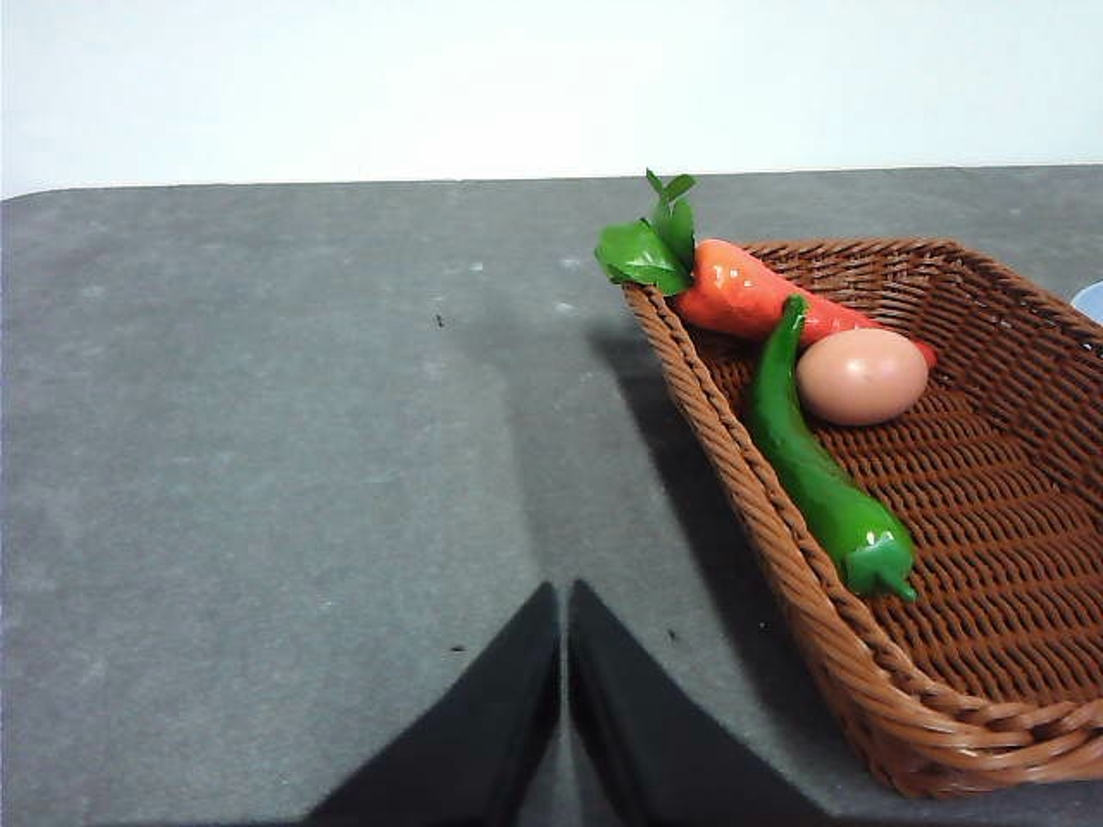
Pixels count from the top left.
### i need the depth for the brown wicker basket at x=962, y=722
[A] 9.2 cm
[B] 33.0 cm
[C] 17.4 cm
[C]

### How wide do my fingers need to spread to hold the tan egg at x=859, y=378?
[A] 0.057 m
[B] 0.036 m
[A]

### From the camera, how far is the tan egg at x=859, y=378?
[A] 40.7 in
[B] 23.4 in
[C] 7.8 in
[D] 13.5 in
[D]

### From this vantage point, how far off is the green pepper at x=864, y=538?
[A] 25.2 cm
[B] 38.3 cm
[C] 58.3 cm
[A]

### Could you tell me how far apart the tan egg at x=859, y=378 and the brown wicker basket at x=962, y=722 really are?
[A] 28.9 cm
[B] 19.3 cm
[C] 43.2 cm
[B]

